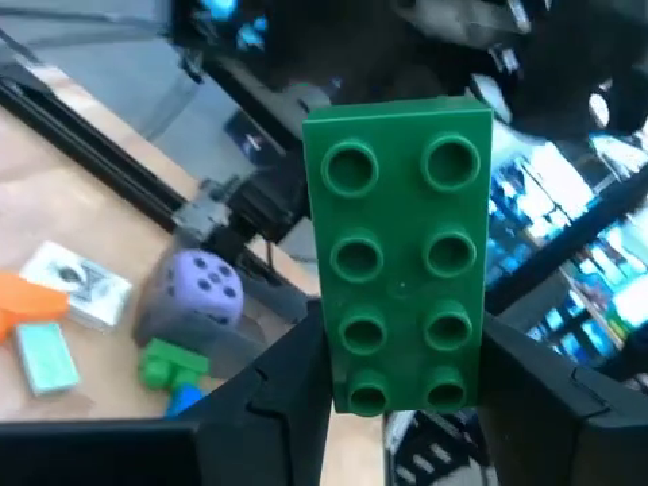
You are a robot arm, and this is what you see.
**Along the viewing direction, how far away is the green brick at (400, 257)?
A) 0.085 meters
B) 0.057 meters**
A)

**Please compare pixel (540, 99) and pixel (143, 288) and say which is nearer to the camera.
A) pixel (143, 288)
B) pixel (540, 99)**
B)

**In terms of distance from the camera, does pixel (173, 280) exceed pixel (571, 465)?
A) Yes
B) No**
A)

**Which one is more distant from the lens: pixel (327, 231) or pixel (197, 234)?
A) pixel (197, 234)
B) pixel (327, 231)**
A)

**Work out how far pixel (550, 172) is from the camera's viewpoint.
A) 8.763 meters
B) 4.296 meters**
B)

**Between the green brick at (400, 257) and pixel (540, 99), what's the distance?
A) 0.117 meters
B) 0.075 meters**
A)

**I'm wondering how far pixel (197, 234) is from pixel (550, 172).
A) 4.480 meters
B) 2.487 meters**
A)

